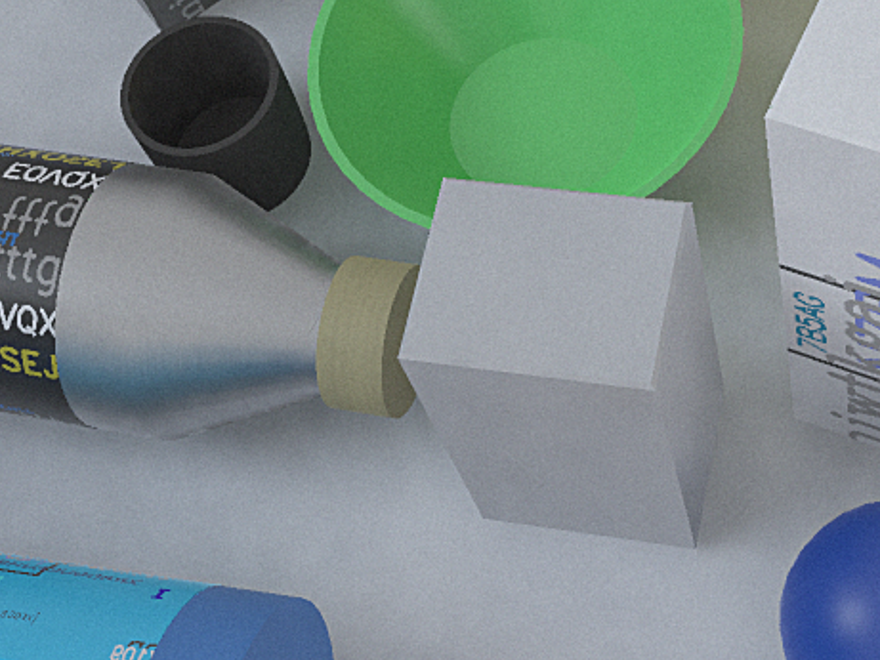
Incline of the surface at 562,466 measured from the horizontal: 90°
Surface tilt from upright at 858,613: 67°
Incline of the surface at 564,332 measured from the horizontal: 0°
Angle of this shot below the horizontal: 62°
